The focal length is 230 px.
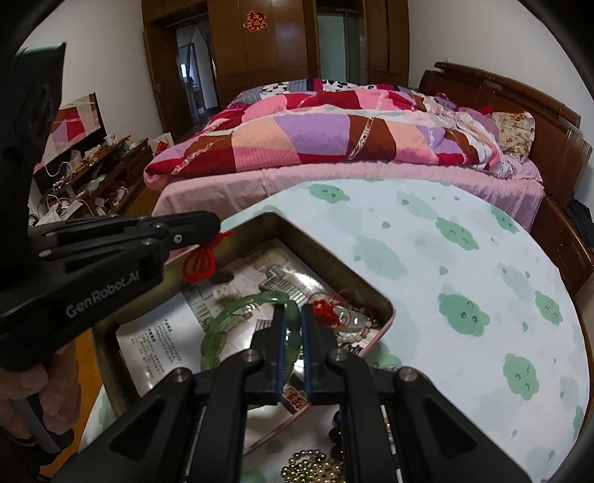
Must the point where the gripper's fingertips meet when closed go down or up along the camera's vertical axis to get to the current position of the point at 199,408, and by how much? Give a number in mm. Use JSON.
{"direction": "down", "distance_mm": 18}

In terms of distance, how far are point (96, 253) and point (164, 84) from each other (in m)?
3.588

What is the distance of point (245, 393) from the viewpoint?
6.3 centimetres

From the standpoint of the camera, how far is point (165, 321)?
0.566ft

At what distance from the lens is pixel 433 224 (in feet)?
0.812

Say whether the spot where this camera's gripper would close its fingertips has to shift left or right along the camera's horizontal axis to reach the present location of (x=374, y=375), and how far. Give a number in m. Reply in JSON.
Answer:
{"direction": "right", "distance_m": 0.029}

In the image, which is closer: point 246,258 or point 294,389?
point 294,389

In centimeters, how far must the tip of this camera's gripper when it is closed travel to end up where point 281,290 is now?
6.9

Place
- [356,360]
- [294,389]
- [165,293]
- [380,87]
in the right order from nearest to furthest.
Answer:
1. [356,360]
2. [294,389]
3. [165,293]
4. [380,87]

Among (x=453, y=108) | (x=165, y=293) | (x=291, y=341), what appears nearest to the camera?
(x=291, y=341)

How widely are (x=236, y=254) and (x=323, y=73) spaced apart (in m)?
3.751

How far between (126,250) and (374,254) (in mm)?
218

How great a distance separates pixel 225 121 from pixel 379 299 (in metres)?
1.117

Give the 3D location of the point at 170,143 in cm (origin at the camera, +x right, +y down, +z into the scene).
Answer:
(-150.8, -138.6, 234.7)

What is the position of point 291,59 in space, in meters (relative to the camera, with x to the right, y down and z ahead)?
(0.016, -2.401, 2.054)

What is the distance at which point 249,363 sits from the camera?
72 millimetres

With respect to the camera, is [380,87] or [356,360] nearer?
[356,360]

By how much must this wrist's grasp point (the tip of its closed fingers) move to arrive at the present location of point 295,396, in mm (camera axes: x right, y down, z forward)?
(3, 62, 5)

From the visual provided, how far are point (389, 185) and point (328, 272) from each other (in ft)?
0.675

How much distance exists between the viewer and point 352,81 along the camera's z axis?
254.8 centimetres

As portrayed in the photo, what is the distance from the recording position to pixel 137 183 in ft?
5.235

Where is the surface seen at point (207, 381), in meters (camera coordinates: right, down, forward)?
(-0.030, 0.046, 0.069)

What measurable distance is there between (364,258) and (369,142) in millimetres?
597

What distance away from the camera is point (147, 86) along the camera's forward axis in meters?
1.886

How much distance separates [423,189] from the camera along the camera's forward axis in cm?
29.7

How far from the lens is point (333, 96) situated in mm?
812

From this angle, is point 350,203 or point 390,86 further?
point 390,86
